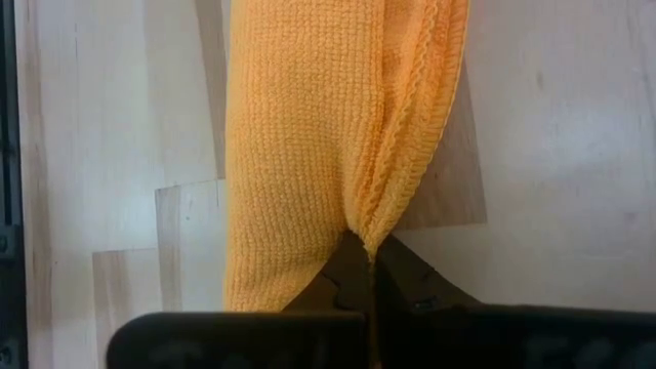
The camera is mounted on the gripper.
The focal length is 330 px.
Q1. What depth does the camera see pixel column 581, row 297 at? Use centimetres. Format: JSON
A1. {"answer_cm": 8.2}

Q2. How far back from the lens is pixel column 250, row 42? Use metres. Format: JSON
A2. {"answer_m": 0.096}

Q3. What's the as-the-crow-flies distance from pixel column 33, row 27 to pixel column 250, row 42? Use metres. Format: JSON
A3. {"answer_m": 0.132}

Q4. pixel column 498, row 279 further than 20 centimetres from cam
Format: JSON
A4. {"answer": false}

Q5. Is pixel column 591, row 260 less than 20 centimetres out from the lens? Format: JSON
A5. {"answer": true}

